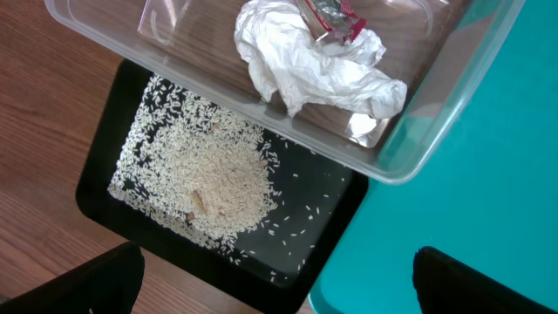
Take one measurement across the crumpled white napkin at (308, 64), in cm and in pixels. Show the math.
Physical span: about 17.4 cm
Edge pixels: (235, 37), (405, 100)
Apparent span = sqrt((405 - 235)^2 + (100 - 37)^2) = 181 px
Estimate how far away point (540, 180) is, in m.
0.276
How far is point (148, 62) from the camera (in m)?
0.222
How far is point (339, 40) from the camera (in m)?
0.254
